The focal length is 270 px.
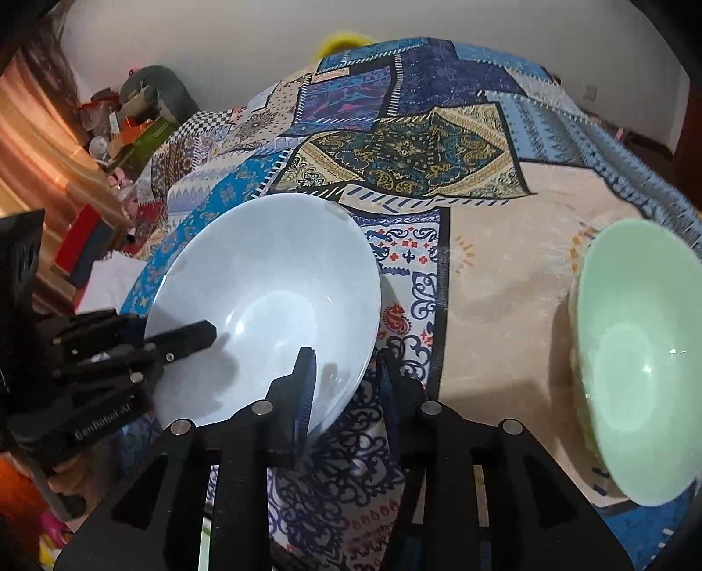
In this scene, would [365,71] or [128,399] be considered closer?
[128,399]

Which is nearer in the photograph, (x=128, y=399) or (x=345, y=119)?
(x=128, y=399)

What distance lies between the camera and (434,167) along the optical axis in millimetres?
236

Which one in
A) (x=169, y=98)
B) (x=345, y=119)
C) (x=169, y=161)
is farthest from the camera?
(x=169, y=98)

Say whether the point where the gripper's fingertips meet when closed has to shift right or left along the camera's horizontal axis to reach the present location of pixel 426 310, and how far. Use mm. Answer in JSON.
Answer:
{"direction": "right", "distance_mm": 43}

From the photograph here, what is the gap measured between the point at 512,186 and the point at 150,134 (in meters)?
1.592

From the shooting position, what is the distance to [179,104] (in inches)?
40.08

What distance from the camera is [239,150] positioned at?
41.2 centimetres

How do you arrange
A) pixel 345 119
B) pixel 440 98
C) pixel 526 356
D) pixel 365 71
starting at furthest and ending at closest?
pixel 365 71 → pixel 345 119 → pixel 440 98 → pixel 526 356

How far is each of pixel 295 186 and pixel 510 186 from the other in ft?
0.656

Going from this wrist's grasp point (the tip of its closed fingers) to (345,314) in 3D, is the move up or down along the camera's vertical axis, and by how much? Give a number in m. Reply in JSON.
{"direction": "up", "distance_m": 0.025}

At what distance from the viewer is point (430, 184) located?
0.223 metres

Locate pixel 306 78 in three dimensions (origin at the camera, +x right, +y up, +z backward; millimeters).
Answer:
(-82, 474, -462)

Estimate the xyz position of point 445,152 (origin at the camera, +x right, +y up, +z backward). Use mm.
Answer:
(106, 145, -241)

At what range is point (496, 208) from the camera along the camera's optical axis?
159 millimetres

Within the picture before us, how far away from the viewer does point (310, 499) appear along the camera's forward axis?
10.1cm

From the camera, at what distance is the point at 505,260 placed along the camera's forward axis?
136mm

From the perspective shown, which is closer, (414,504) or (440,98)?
(414,504)

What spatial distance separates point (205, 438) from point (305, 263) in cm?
11.3

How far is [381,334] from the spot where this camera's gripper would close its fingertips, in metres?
0.026

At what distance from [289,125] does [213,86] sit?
118.6 centimetres

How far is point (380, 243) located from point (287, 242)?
0.057 m

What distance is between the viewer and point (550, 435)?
8.8cm

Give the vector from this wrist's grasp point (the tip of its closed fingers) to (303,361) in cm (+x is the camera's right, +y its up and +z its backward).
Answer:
(-1.7, 0.9, 2.7)

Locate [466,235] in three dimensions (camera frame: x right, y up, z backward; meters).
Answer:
(0.075, 0.034, -0.150)

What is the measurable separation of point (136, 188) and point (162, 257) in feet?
2.320

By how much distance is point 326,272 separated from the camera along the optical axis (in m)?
0.149
